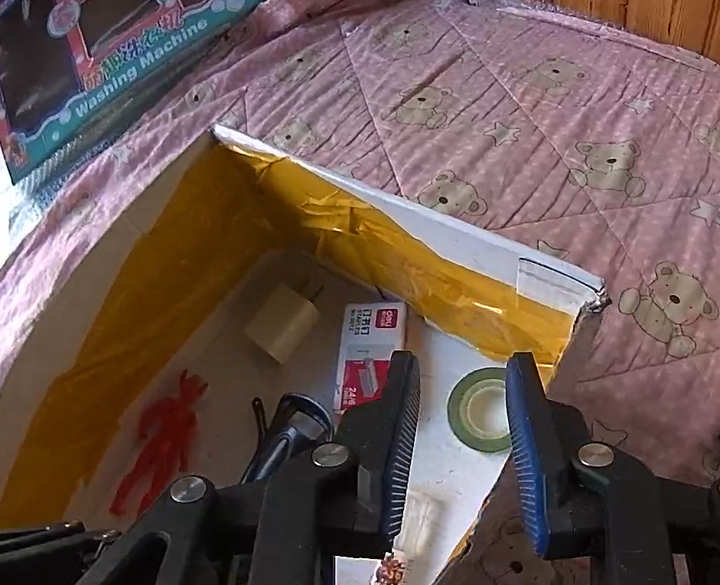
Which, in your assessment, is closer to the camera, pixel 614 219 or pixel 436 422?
pixel 436 422

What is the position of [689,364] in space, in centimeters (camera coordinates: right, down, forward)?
(18.8, 4.8, 22.4)

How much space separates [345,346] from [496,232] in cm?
12.8

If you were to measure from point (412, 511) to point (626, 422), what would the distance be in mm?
126

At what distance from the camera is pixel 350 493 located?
79 mm

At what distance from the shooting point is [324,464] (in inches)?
3.23

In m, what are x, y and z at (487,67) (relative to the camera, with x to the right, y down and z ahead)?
(0.116, -0.215, 0.402)

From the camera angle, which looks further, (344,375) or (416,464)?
(344,375)

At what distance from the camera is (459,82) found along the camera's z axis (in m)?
0.40

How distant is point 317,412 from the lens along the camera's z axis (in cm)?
25.3

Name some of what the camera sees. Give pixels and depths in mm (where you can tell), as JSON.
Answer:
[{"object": "staple box", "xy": [365, 355], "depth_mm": 270}, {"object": "white charger", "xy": [286, 323], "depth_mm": 291}, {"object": "clear lighter", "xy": [399, 567]}, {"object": "green tape roll", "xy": [481, 408], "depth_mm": 250}]

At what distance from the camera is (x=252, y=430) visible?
0.923 ft

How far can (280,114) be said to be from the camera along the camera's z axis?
43.9cm

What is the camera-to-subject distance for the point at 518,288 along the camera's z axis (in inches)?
6.96

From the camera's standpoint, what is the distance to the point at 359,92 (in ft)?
1.40

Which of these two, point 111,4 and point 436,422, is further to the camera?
point 111,4

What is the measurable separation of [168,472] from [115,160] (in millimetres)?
353

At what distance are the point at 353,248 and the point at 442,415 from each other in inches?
4.14
